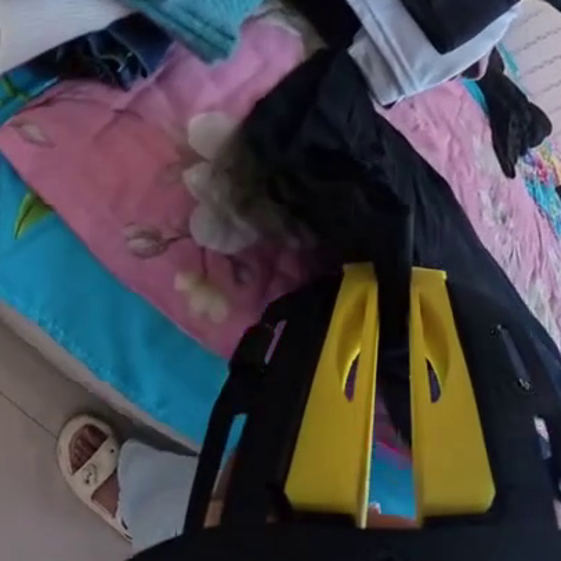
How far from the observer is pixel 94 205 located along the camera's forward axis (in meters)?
0.21

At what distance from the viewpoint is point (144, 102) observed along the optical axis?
233 mm

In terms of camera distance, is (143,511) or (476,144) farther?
(476,144)

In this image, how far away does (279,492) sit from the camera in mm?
68

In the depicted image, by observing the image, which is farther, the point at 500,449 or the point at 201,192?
the point at 201,192

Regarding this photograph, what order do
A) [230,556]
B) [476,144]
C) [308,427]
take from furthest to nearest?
[476,144] → [308,427] → [230,556]

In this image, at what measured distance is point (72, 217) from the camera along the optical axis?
8.13 inches

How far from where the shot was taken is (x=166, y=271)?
23.6cm

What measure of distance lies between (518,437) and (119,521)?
664 mm

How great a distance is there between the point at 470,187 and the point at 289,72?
38.3 cm

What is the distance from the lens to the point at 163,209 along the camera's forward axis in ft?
0.77

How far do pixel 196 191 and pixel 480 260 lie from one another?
378 mm

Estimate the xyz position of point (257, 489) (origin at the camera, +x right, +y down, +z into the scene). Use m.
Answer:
(-0.006, 0.038, 0.067)

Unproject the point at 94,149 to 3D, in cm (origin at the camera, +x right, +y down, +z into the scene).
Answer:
(-11.1, -7.1, 21.2)

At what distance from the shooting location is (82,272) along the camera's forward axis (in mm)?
229

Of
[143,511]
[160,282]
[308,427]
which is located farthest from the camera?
[143,511]

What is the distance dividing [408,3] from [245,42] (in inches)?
6.13

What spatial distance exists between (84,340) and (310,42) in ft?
1.09

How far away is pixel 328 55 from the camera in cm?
34.1

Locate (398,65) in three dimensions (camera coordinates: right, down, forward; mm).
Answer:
(107, -215, 339)

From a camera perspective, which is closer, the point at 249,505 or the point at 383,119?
the point at 249,505

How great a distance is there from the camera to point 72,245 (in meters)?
0.22

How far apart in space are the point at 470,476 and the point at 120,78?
25.3 centimetres
